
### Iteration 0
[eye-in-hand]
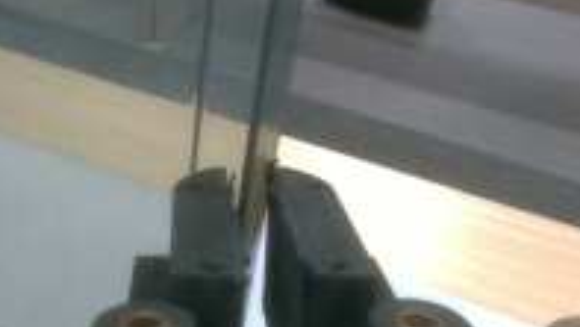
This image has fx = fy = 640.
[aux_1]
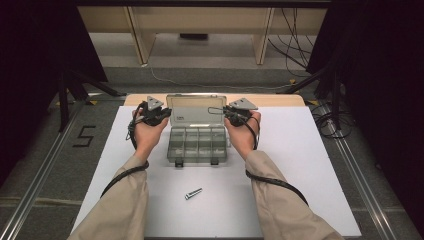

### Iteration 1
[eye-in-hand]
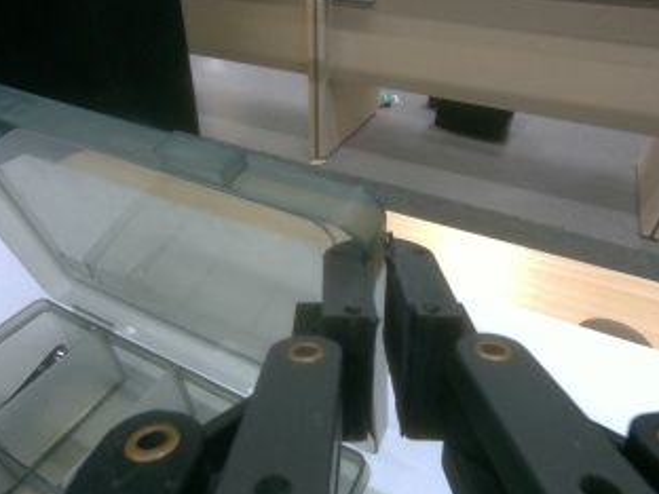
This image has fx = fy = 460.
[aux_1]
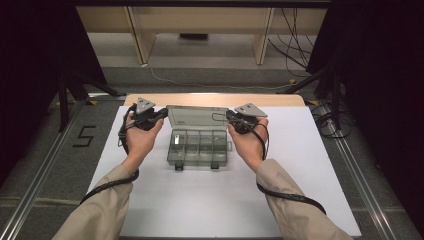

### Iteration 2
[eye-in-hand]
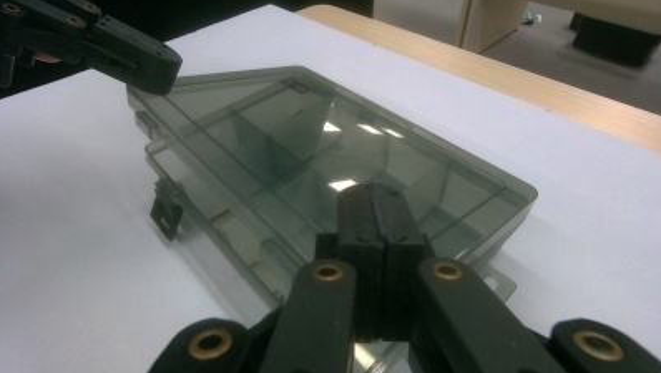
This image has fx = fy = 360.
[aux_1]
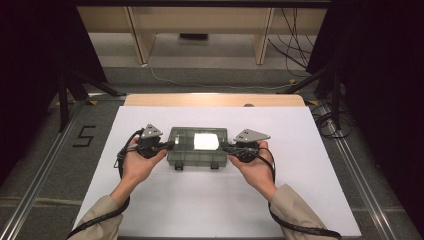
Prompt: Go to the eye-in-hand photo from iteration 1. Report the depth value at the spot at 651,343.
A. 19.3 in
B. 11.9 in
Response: B

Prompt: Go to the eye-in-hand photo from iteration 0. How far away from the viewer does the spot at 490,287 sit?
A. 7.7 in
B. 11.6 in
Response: B

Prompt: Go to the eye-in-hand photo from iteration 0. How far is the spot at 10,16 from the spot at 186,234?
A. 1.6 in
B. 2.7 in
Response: B

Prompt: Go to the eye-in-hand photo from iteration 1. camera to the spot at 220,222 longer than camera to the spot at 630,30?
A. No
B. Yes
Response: A

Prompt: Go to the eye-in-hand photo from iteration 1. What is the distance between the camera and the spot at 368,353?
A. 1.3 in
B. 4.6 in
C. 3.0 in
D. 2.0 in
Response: C

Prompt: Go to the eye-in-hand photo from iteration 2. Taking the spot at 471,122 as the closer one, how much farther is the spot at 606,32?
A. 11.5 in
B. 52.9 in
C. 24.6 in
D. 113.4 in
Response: B

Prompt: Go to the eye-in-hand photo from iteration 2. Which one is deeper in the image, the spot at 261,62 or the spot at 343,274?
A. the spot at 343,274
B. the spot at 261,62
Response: B

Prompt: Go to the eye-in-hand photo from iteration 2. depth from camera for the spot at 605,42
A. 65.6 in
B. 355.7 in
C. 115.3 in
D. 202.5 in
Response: A

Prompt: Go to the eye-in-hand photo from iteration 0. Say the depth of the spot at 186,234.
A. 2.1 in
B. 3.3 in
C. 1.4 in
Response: B

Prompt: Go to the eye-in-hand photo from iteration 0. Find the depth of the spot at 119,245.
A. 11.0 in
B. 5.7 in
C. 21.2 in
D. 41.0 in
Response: B

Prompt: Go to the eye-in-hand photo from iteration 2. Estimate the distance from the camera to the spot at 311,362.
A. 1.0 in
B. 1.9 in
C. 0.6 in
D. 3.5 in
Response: B

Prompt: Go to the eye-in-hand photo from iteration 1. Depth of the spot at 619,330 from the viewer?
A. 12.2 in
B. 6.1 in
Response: A

